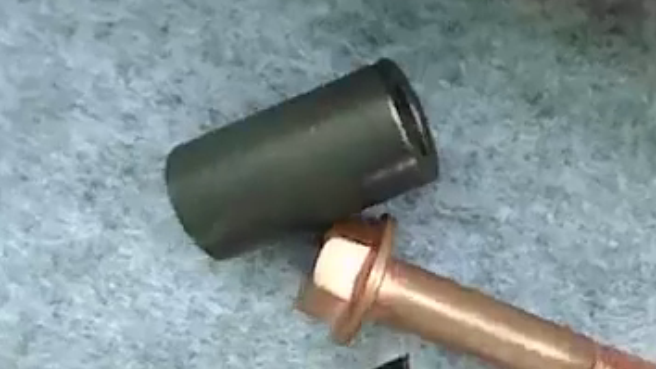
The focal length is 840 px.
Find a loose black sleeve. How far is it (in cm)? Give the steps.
Location: (304, 158)
Edge pixels: (179, 218), (425, 114)
Size in the image = √((425 - 179)² + (218 - 114)²) = 267 px
Physical size ≈ 3.7 cm
Distance from the camera = focal length × physical size / size in the image = 840 × 3.7 / 267 = 11.6 cm
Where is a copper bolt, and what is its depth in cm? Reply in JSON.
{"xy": [477, 332], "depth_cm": 12.7}
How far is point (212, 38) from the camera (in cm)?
11.3
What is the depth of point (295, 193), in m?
0.115
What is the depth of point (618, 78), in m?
0.112
